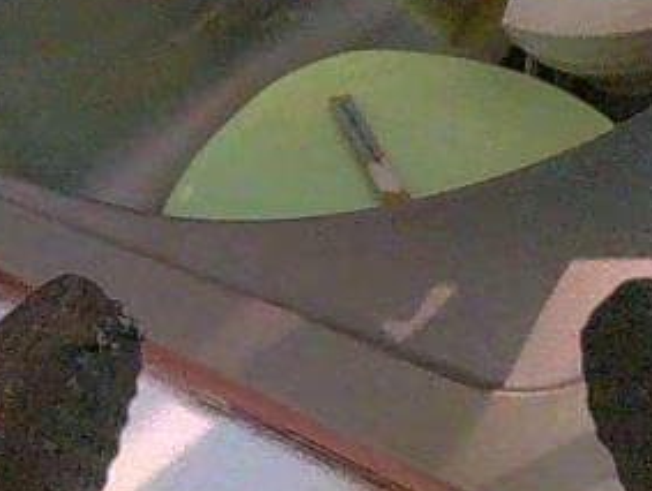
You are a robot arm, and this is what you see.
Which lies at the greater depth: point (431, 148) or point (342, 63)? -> point (342, 63)
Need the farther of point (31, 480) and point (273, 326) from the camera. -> point (273, 326)
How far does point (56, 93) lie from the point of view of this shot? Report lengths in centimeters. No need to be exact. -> 47
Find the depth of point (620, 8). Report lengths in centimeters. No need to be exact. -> 49
